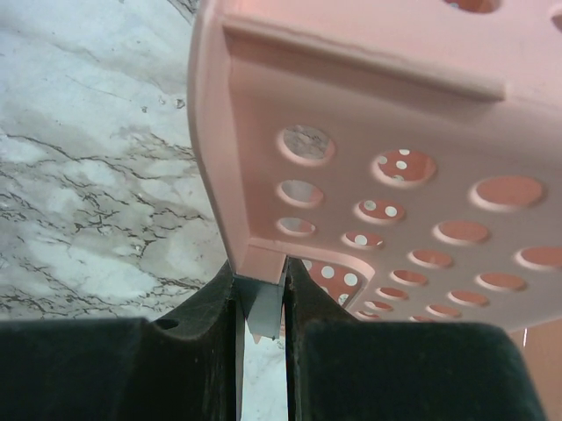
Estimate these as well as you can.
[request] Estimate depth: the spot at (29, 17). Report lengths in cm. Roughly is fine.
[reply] Around 20 centimetres
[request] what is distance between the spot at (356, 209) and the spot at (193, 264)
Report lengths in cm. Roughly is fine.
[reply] Around 18 centimetres
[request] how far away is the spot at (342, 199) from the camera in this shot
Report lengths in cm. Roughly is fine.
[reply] Around 8 centimetres
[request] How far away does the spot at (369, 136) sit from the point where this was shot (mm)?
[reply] Around 63 millimetres
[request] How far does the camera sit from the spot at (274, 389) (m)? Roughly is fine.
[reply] Around 0.28 metres
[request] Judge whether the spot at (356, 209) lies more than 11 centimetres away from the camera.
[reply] No
